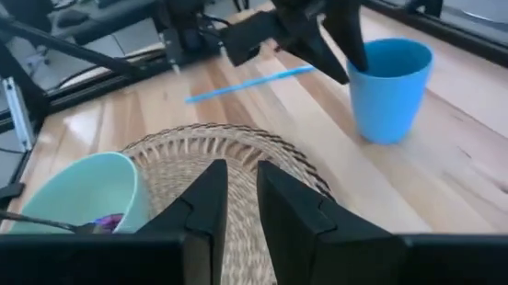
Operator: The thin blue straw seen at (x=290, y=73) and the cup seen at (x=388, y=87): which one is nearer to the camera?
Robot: cup
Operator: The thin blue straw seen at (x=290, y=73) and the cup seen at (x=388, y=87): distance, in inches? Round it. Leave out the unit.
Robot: 10
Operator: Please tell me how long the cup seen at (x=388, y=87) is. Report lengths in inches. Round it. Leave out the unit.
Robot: 5
